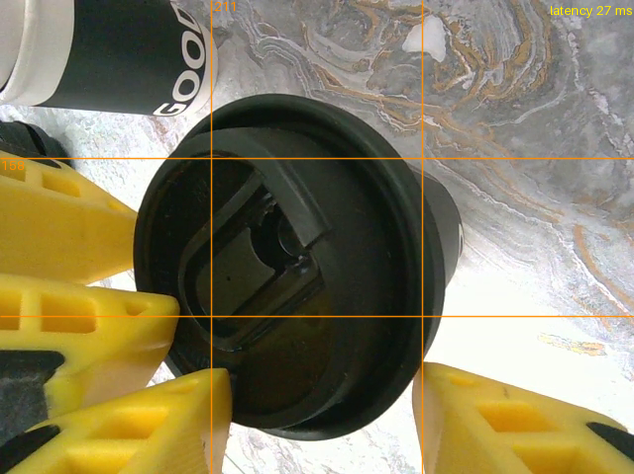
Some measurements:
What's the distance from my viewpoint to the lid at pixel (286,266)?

92 mm

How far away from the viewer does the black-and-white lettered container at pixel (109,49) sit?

176 mm

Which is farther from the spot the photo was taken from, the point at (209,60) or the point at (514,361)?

the point at (209,60)

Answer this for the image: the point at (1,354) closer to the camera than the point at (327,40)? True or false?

true

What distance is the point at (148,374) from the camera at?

95 mm

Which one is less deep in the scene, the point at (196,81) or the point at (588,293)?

the point at (588,293)

